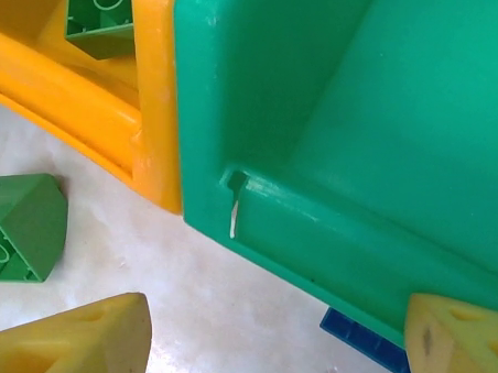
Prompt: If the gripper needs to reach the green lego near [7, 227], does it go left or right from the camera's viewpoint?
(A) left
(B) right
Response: A

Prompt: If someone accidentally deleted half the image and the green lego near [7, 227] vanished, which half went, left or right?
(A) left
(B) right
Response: A

